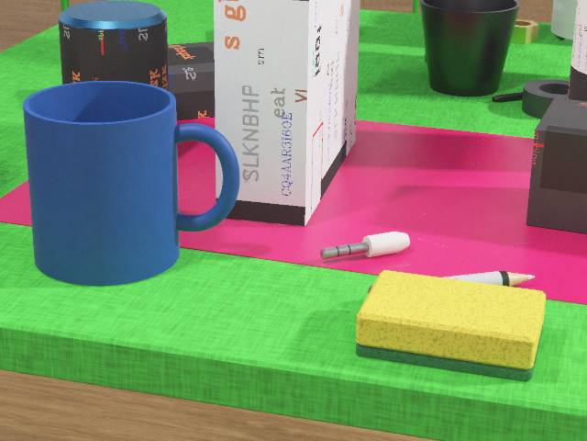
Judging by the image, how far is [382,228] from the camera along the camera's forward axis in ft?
2.512

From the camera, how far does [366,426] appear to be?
60.1 cm

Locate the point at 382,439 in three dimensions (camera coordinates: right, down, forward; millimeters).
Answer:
(138, 340, 1881)

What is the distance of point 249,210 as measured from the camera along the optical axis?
77.0 cm

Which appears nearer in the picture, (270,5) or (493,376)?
(493,376)

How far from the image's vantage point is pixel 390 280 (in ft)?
2.096

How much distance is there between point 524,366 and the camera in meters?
0.587

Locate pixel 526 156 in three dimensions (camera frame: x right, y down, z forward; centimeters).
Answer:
(17.3, -4.7, 89.7)

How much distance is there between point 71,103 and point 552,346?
1.027 feet

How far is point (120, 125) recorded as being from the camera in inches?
25.60

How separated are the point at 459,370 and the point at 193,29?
0.735m

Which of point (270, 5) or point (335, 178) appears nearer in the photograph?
point (270, 5)

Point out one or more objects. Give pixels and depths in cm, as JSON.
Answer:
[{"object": "mug", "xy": [113, 181], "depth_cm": 66.0}, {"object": "plug", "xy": [371, 245], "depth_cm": 71.8}]

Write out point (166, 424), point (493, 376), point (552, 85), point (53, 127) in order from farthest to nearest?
point (166, 424) > point (552, 85) > point (53, 127) > point (493, 376)

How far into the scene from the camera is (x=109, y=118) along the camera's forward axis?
0.731 meters

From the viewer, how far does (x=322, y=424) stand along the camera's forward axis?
1919 millimetres

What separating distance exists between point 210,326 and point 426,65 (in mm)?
560

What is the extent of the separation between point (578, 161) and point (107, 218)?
291mm
